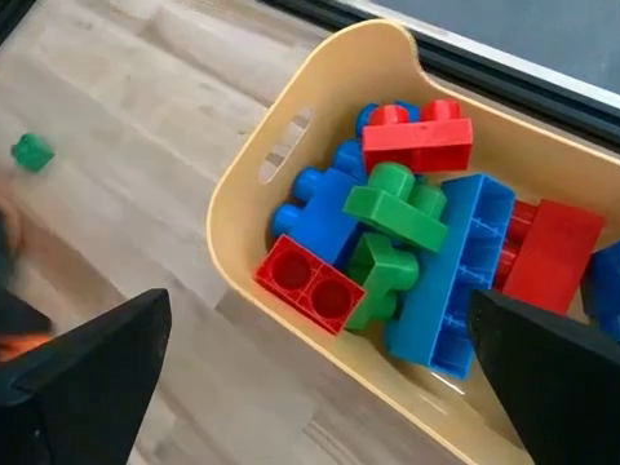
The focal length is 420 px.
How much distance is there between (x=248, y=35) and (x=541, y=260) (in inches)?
13.47

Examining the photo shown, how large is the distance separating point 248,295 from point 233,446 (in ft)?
0.55

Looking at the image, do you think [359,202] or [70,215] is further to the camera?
[70,215]

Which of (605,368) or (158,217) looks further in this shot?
(158,217)

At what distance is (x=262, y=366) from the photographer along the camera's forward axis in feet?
1.10

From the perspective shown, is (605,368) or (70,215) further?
(70,215)

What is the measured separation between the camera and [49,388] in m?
0.06

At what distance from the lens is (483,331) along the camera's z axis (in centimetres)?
10.2

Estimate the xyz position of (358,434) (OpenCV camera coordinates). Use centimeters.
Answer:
(3.5, 14.7, 30.6)

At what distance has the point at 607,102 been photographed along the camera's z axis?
0.32 m

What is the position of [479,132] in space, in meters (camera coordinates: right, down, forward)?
(0.111, -0.066, 0.282)

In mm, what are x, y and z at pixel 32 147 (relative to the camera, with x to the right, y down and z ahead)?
(-297, -91, 428)

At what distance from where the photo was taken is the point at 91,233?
1.336 feet

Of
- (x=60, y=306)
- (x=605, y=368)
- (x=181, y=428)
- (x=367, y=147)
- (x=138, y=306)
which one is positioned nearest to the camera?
(x=605, y=368)

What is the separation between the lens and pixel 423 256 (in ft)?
0.93

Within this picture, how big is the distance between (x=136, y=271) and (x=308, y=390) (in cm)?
19.2

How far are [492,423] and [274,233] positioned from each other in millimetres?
194

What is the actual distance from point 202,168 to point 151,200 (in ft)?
0.20

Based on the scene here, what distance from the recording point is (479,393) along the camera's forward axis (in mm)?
295

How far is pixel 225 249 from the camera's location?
251 mm

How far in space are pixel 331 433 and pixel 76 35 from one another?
0.52 metres

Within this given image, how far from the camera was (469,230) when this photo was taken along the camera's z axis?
0.27 m

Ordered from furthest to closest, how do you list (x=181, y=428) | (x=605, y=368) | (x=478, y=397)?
(x=181, y=428) → (x=478, y=397) → (x=605, y=368)
